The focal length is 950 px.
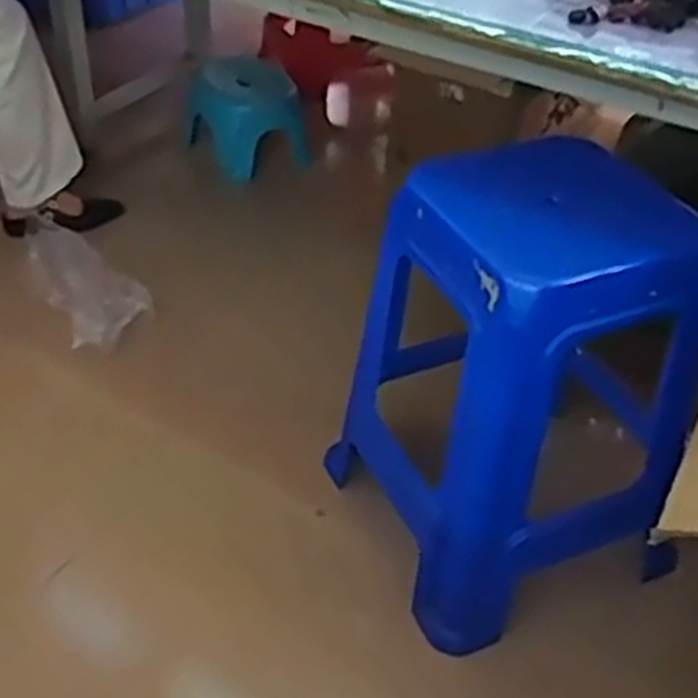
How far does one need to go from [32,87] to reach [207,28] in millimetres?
756

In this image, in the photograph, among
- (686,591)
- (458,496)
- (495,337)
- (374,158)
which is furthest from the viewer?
(374,158)

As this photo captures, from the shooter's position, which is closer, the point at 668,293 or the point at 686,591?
the point at 668,293

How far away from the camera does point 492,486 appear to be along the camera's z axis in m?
1.149

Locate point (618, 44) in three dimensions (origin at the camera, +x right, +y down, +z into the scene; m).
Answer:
(0.298, -0.338, 1.047)

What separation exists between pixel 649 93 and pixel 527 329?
0.277m

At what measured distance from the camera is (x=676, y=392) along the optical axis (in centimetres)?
117.2

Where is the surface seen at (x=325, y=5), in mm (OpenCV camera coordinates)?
(-30, -426, 1160)

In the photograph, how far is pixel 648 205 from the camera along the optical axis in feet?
3.720

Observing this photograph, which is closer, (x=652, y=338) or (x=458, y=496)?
(x=458, y=496)

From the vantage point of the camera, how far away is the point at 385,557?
1.421 metres

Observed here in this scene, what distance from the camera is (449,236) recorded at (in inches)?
42.89

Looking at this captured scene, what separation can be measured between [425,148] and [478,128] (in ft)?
0.504

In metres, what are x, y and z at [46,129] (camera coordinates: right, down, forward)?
(-0.575, -0.417, 1.770)

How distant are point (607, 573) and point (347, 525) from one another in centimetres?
37.6

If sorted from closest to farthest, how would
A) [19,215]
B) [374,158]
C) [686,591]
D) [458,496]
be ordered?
[458,496], [686,591], [19,215], [374,158]

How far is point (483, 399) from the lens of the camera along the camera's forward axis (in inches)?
43.49

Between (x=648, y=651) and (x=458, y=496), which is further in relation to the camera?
(x=648, y=651)

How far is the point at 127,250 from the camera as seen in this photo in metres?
1.843

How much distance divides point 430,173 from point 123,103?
1162mm

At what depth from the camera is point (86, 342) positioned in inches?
65.52

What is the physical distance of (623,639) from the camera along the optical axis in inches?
52.70

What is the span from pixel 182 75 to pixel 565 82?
4.163ft
